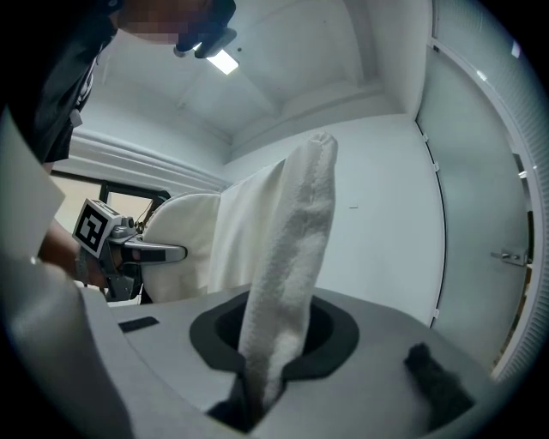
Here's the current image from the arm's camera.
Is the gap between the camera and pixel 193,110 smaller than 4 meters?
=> Yes.
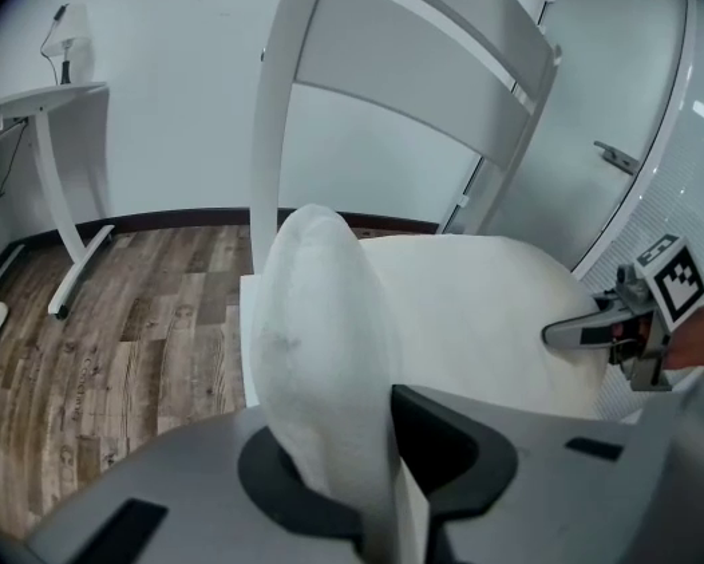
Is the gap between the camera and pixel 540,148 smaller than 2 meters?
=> Yes.
